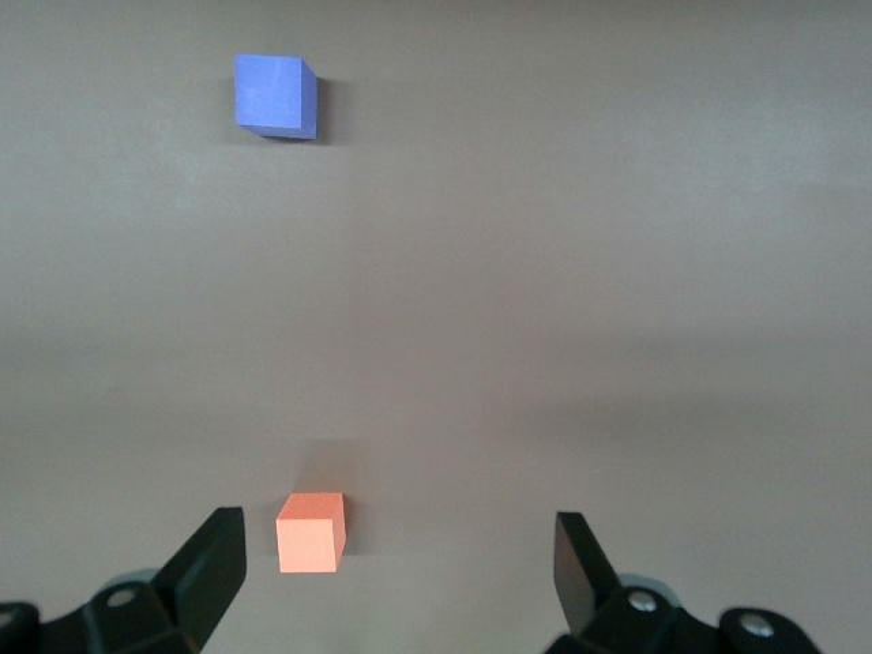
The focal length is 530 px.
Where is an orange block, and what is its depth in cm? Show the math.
Position in the image: (312, 533)
Edge pixels: (311, 492), (311, 572)
Span in the image = 572 - 492 = 80 px
True span: about 8.4 cm
Depth = focal length * true span / span in the image = 530 * 8.4 / 80 = 55.6 cm
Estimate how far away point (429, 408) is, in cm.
58.6
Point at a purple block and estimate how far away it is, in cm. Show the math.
Position in the image: (275, 96)
Edge pixels: (235, 96), (318, 96)
Span in the image = 318 - 235 = 83 px
True span: about 7.8 cm
Depth = focal length * true span / span in the image = 530 * 7.8 / 83 = 49.8 cm
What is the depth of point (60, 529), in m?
0.61
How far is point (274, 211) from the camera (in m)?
0.55
